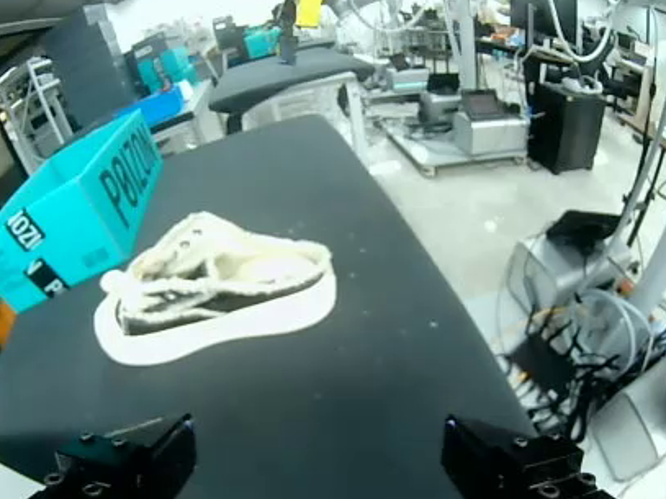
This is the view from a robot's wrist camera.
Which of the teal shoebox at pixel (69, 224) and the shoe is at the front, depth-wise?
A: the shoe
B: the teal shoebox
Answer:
A
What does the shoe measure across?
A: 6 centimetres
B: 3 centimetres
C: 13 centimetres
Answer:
C
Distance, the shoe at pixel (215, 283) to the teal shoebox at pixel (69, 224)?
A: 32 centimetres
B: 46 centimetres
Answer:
A
